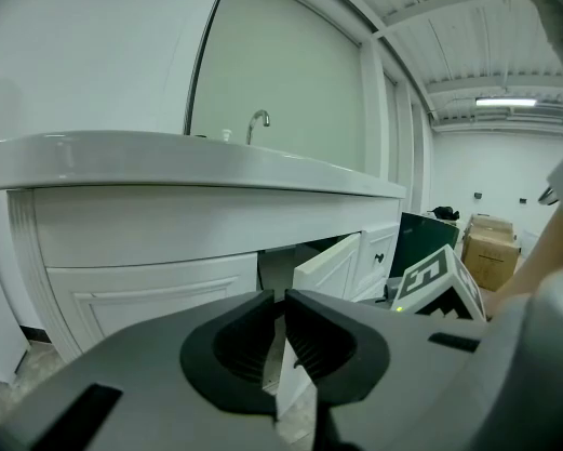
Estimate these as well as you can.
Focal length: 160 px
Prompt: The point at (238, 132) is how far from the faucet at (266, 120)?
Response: 0.356 m

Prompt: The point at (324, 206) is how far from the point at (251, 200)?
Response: 0.154 m

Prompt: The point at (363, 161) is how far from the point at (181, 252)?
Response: 1.732 m

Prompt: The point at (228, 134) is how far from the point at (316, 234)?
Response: 0.498 m

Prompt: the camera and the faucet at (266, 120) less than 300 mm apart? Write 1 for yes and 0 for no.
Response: 0

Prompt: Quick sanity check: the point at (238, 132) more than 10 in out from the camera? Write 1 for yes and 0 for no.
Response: 1

